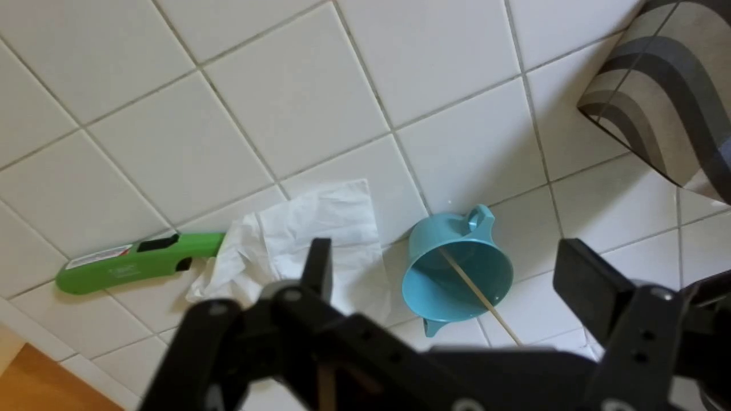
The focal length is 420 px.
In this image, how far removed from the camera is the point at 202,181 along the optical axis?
0.365 m

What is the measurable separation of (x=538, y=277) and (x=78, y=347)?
1.700 ft

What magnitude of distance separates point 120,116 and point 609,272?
13.68 inches

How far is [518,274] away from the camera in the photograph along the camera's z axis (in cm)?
45.0

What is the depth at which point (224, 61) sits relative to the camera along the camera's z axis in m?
0.311

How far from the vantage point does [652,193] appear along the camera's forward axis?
1.309ft

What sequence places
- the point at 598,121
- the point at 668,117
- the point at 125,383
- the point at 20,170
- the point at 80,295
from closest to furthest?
1. the point at 668,117
2. the point at 598,121
3. the point at 20,170
4. the point at 80,295
5. the point at 125,383

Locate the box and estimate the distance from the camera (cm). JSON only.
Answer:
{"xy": [662, 97], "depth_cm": 26.7}

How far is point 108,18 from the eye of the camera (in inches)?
11.46

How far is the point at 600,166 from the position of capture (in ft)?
1.246

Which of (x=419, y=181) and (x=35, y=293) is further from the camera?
(x=35, y=293)

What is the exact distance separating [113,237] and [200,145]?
135mm

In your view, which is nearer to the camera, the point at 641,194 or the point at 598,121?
the point at 598,121

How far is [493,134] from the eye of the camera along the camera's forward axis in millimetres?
356

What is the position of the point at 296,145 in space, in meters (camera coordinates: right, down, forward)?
(-0.059, -0.052, 0.352)

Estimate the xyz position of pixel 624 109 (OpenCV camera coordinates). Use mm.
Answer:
(180, -68, 294)

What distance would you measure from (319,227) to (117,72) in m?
0.199

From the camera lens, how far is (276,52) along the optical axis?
310 millimetres
